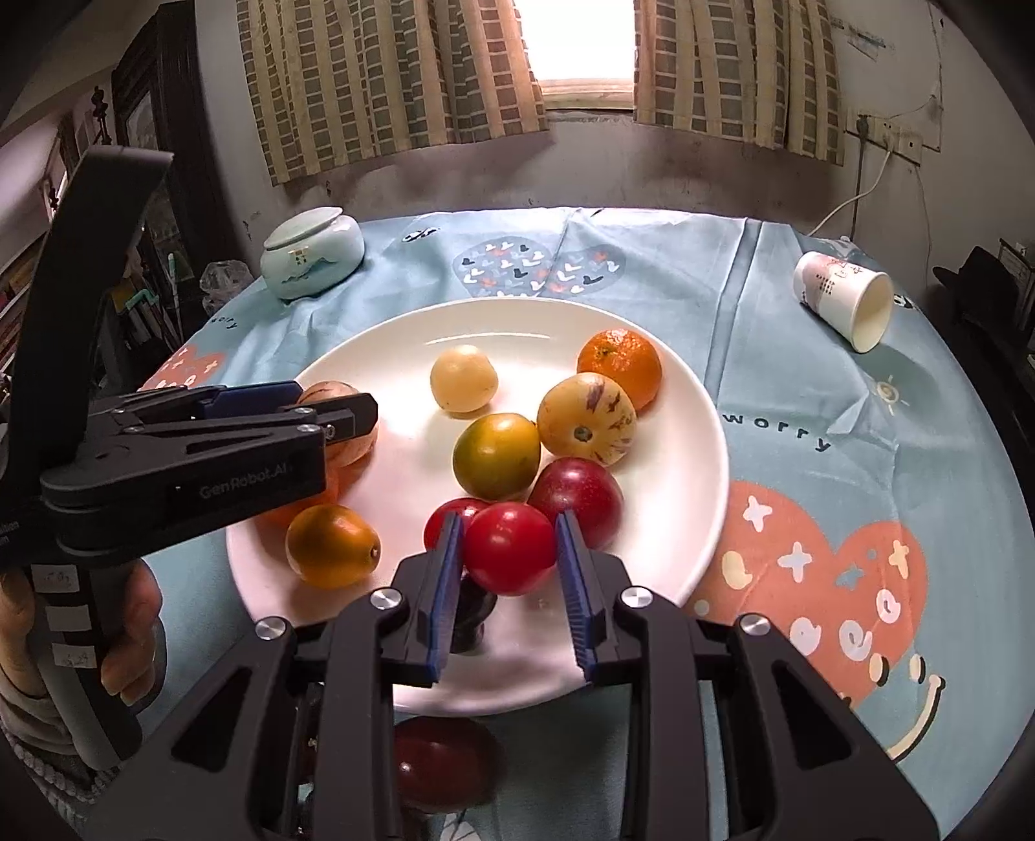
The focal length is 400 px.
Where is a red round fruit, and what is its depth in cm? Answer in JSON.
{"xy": [580, 486], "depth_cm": 14.5}
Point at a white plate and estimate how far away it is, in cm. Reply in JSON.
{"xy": [673, 477], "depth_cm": 17.5}
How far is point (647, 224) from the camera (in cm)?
40.7
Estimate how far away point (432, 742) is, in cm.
9.5
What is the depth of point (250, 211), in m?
1.112
